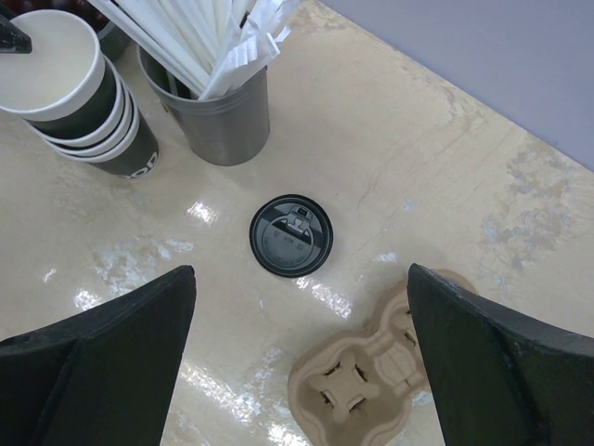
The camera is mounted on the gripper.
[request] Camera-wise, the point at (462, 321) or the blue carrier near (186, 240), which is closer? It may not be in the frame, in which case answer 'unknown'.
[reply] unknown
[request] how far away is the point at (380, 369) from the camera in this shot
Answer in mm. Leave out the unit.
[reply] 350
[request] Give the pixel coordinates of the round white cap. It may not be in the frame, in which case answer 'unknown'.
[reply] unknown
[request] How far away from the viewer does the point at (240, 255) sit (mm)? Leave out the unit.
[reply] 434
